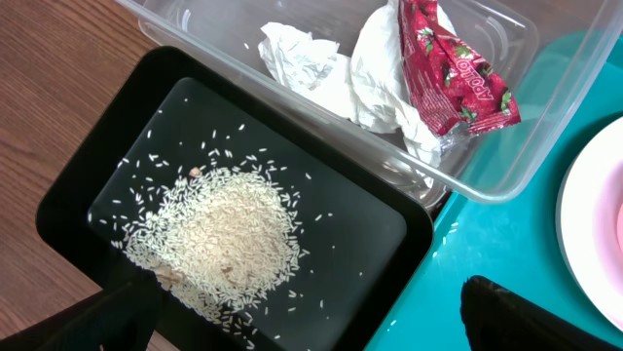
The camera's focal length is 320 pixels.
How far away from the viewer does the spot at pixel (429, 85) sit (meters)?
0.217 m
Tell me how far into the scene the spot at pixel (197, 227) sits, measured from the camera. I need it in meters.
0.275 m
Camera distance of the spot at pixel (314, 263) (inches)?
10.4 in
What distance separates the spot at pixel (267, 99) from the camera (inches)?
10.4 in
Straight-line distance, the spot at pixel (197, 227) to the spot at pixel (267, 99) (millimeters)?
126 mm
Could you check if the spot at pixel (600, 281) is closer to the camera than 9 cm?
no
